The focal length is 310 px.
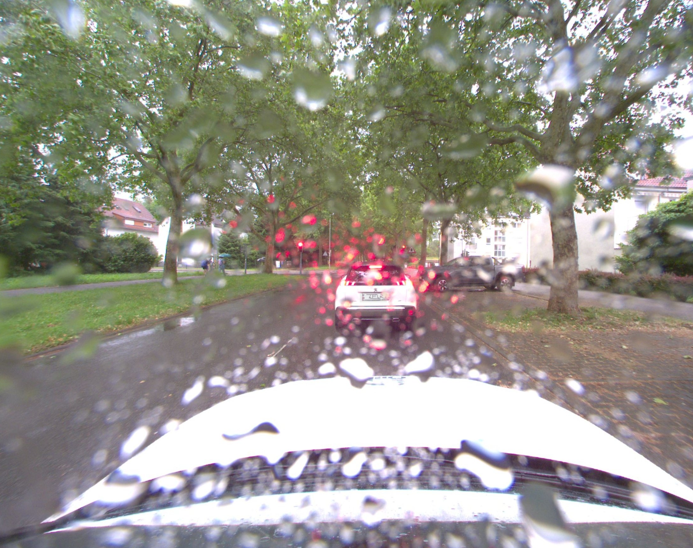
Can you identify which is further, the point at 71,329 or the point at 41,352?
the point at 71,329

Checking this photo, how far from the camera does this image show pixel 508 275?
14966 millimetres

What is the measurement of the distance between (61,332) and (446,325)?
733 centimetres

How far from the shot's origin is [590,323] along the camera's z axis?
20.9ft

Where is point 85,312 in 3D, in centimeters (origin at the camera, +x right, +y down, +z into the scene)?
(-620, 89, 813)

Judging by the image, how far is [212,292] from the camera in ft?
42.5

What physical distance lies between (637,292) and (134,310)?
18.2m

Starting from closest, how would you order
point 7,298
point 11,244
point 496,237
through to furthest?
point 7,298 < point 11,244 < point 496,237

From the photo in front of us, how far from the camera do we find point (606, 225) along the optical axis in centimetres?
2068

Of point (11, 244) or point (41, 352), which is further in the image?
point (11, 244)

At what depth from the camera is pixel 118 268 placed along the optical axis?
30840 mm

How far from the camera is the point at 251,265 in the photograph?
188 ft

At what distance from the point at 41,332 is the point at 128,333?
1348mm

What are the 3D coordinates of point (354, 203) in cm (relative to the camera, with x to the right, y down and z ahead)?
(87, -659, 2855)

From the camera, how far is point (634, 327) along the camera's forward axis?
5.97 metres

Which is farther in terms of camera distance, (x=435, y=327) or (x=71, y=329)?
(x=71, y=329)

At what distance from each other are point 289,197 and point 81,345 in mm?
26815

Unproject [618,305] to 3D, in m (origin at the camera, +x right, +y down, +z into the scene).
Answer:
(8.72, 1.00, 9.03)

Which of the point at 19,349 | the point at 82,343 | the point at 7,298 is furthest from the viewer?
the point at 7,298

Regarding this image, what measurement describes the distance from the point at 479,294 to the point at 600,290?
6492mm

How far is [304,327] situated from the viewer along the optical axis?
6.92 m

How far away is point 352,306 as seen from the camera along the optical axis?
6.33 m

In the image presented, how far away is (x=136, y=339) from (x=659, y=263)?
67.9 ft
